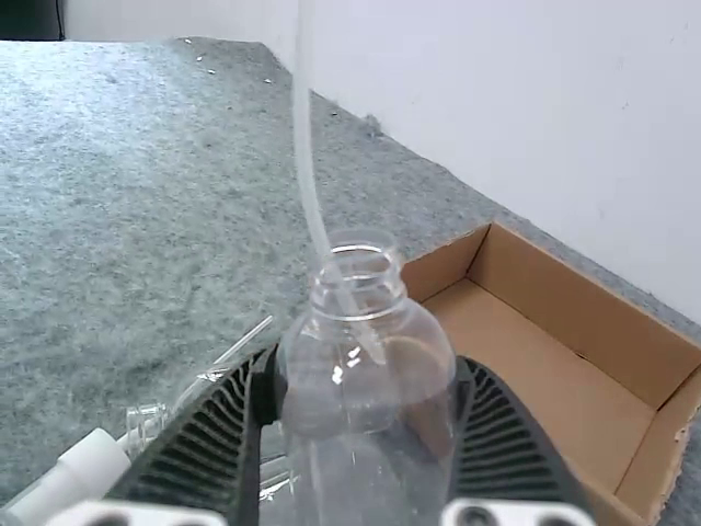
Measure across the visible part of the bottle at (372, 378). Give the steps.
Actual size ≈ 4.1 cm
Edges: (276, 378), (454, 378)
Size in the image = 454 - 276 = 178 px
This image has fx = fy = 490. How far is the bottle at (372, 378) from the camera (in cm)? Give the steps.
Depth = focal length * actual size / size in the image = 490 * 4.1 / 178 = 11.3 cm
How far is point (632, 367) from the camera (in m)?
0.39
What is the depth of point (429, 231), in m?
0.54
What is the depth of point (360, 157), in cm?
62.4
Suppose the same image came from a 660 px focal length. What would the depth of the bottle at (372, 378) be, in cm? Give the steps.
Depth = focal length * actual size / size in the image = 660 * 4.1 / 178 = 15.2 cm
